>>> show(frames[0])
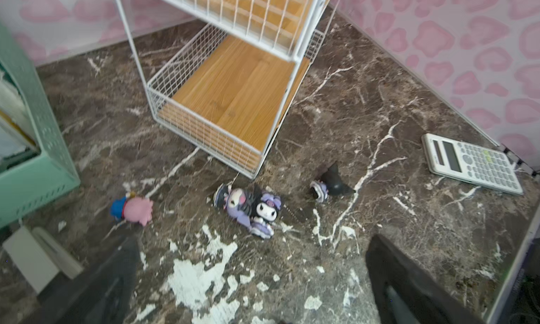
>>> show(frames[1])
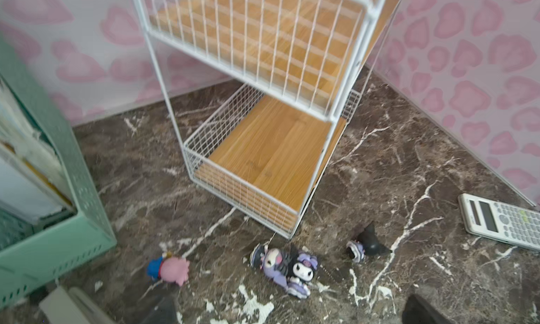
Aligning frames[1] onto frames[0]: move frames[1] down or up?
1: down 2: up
2
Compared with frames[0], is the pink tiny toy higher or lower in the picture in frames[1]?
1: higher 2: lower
2
